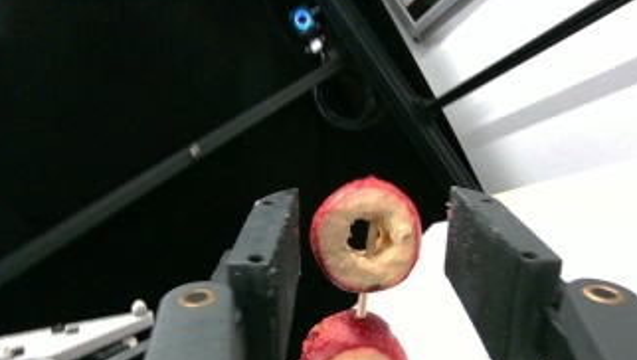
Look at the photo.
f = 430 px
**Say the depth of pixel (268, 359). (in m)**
0.075 meters.

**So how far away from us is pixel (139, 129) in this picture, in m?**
1.280 meters.

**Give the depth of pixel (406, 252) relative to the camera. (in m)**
0.078 meters.

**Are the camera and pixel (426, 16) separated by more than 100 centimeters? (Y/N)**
Y.

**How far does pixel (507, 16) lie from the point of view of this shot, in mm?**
1502 millimeters.

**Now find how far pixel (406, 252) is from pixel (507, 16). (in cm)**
167.3 centimeters.

